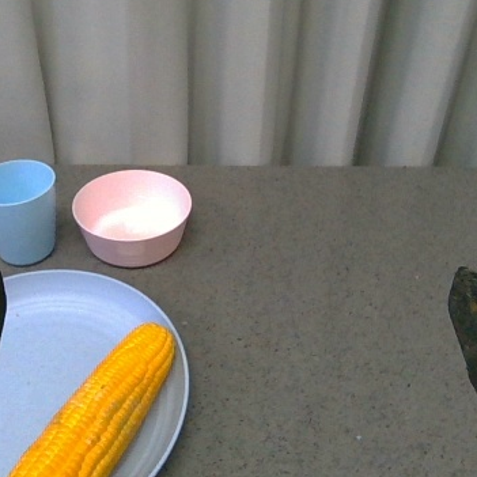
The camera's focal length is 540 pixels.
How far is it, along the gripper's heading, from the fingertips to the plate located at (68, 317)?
26.2 cm in the pointing direction.
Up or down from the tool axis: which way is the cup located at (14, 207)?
The gripper should go down.
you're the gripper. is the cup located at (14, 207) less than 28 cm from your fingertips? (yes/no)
No.
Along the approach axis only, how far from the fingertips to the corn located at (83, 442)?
I'd say 11.9 cm.
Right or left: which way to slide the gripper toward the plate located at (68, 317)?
I'd say left.
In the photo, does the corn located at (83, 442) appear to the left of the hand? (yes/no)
Yes.
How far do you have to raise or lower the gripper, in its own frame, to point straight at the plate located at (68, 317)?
Move the gripper 28.4 cm down.
